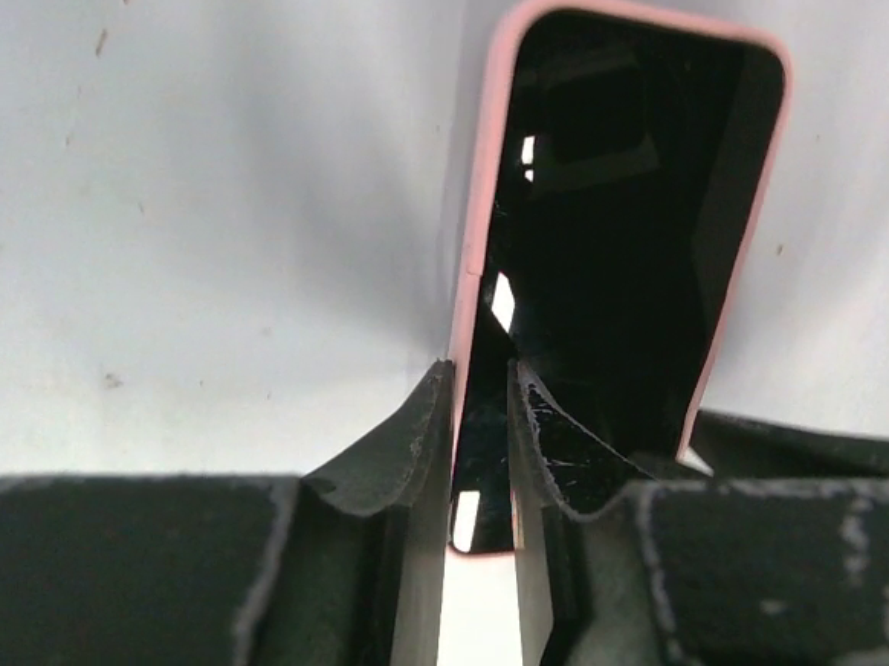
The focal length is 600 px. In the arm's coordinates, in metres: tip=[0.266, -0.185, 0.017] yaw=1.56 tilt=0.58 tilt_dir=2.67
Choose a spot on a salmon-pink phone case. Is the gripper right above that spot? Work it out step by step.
Salmon-pink phone case: pixel (515, 26)
Going straight down, the gripper lands at: (470, 358)
Offset right in the image ~ 0.010 m
Offset up in the image ~ 0.079 m
Image right, in the arm's axes = (cos(yaw), sin(yaw)) = (cos(1.56), sin(1.56)) = (0.011, 1.000)
Image up, in the arm's axes = (-sin(yaw), cos(yaw)) = (-1.000, 0.011)
Move = offset right * image right + offset up * image up = 0.010 * (0.011, 1.000) + 0.079 * (-1.000, 0.011) = (-0.079, 0.011) m
Goal = tip + move = (0.266, -0.185) + (-0.079, 0.011) = (0.187, -0.174) m
Distance to move = sqrt((-0.079)**2 + 0.011**2) = 0.080 m
Lined up (within 0.02 m)? 0.080 >= 0.02, so no
